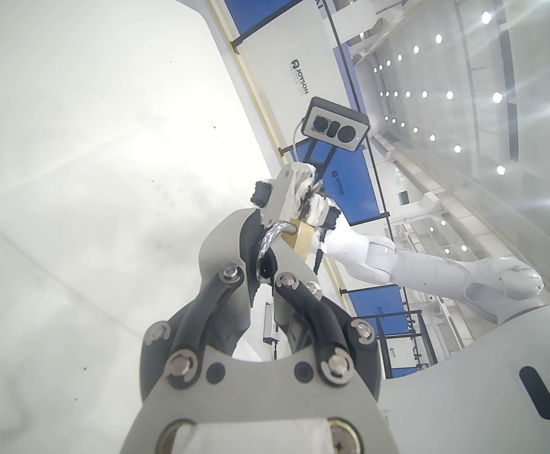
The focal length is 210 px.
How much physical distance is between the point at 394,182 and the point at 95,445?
6847 millimetres

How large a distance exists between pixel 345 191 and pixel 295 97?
147.8 centimetres

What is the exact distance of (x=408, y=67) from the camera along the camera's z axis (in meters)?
5.523

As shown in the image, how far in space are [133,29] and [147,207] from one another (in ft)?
0.965

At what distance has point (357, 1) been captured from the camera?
456.6 centimetres

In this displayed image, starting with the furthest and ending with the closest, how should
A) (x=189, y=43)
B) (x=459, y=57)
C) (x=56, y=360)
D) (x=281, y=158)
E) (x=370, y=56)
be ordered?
(x=370, y=56), (x=459, y=57), (x=281, y=158), (x=189, y=43), (x=56, y=360)

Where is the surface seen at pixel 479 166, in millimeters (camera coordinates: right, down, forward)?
(4556, -1335, 4583)

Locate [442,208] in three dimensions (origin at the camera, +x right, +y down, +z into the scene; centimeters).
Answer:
(443.8, -49.8, 560.9)

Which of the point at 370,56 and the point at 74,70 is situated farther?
the point at 370,56

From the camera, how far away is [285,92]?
2.716 metres

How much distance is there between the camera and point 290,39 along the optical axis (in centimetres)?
239.2

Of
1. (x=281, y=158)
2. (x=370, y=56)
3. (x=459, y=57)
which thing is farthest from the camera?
(x=370, y=56)

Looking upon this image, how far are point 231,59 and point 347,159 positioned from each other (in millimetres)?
1959

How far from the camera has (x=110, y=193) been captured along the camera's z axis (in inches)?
8.67

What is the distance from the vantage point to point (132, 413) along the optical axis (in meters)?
0.189

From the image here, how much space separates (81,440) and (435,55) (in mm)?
7171

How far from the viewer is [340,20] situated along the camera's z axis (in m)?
4.744

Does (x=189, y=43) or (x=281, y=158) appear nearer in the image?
(x=189, y=43)

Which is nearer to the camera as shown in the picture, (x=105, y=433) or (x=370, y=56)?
(x=105, y=433)

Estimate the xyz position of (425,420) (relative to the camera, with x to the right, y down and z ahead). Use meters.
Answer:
(0.245, 0.315, 0.323)

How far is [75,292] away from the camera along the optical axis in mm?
172

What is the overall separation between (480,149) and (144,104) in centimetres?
635.4

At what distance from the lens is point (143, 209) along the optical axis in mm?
252
